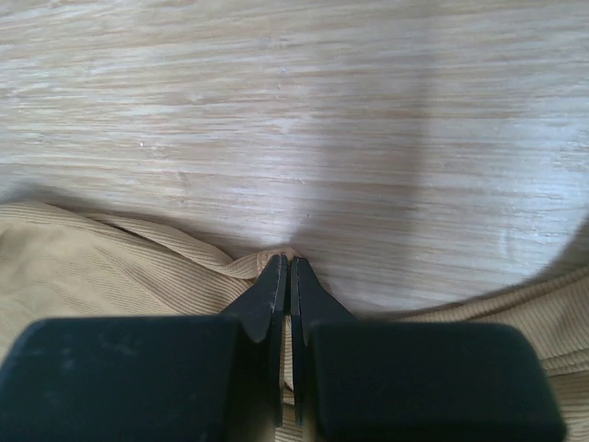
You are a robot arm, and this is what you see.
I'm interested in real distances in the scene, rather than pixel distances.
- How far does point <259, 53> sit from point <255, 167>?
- Close to 0.041 metres.
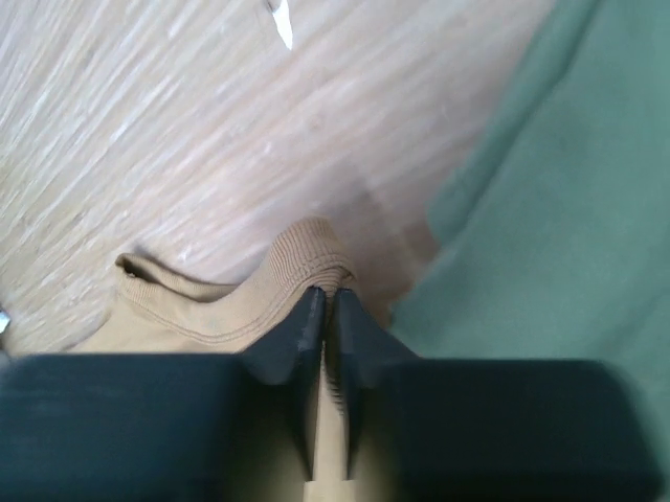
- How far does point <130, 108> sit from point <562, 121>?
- Close to 0.238 metres.
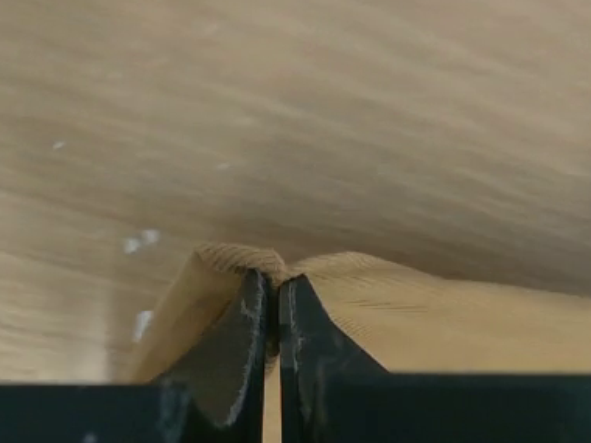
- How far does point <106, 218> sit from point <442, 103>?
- Close to 0.200 metres.
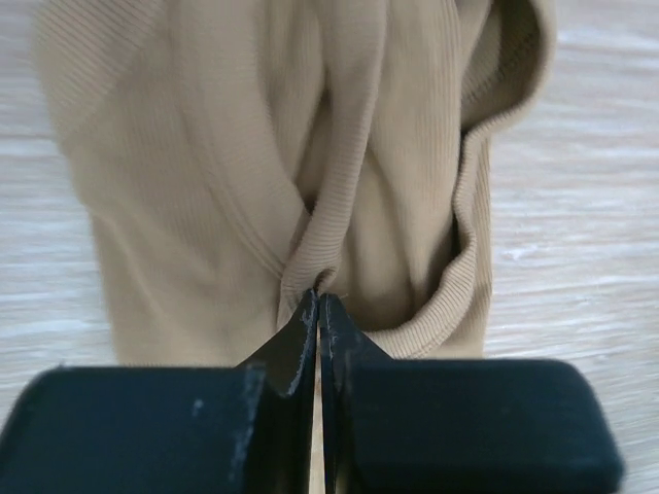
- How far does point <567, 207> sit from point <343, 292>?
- Close to 0.110 metres.
